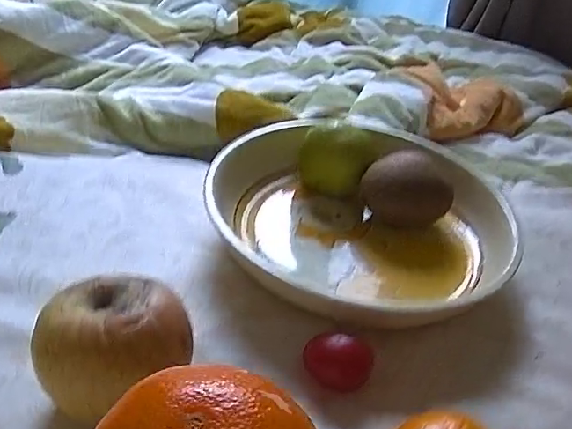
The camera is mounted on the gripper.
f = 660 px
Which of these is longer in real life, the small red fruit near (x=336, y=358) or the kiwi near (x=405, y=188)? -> The kiwi
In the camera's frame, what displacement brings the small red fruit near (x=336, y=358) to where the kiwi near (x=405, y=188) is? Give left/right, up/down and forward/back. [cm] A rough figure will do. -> 6 centimeters to the right, 10 centimeters up and 7 centimeters forward
